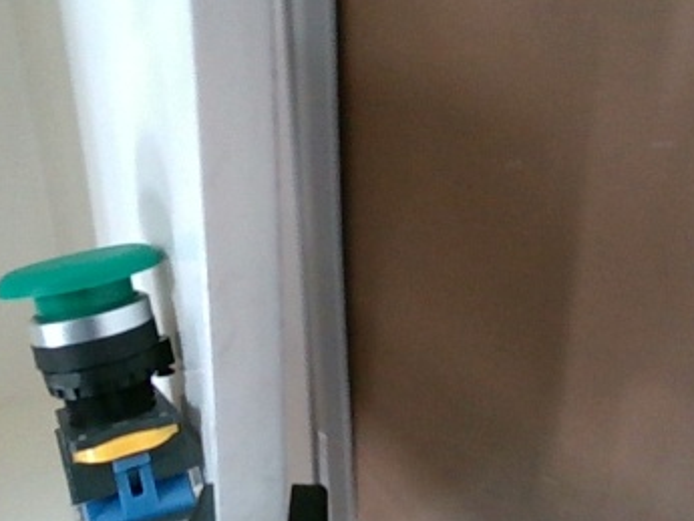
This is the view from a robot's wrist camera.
- Check: the surface at x=501, y=101 nearer than 0.3 m to camera?
- yes
- What distance separates the wall at x=226, y=176 from the surface at x=250, y=511? (in m)
- A straight line from the wall at x=226, y=176 to the surface at x=250, y=511 would be 0.059 m long.
- Given the button at x=99, y=377 and the wall at x=226, y=176, return the one closer to the camera.
- Of the two, the button at x=99, y=377 and the wall at x=226, y=176, the one nearest the camera is the wall.
- Which of these two is further from the camera: the surface at x=250, y=511, the surface at x=437, y=232?
- Between the surface at x=437, y=232 and the surface at x=250, y=511, the one that lies farther from the camera is the surface at x=437, y=232.
- between the surface at x=59, y=186 and the surface at x=234, y=497 which is further from camera
- Of the surface at x=59, y=186 and the surface at x=234, y=497, the one sitting further away is the surface at x=59, y=186.
